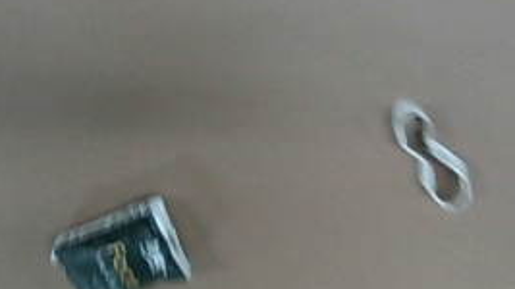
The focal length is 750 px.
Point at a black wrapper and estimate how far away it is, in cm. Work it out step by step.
Location: (122, 257)
Edge pixels: (69, 278), (178, 234)
Size in the image = √((178 - 69)² + (278 - 234)²) = 118 px
Actual size ≈ 7.6 cm
Distance from the camera = focal length × actual size / size in the image = 750 × 7.6 / 118 = 48.3 cm
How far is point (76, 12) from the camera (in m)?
0.444
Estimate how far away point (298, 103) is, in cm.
45.3
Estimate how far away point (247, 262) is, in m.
0.482
